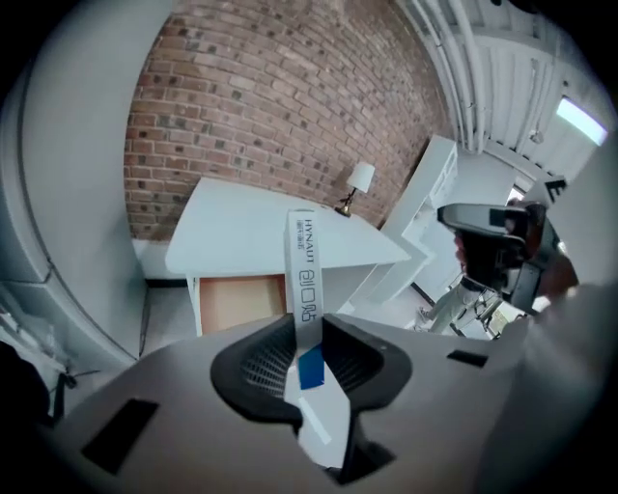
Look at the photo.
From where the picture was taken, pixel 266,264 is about 32 cm away.
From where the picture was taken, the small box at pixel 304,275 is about 10 cm away.
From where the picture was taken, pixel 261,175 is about 72 cm away.
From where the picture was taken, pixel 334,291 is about 102 cm away.
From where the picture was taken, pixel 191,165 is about 52 cm away.
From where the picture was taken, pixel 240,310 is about 44 cm away.
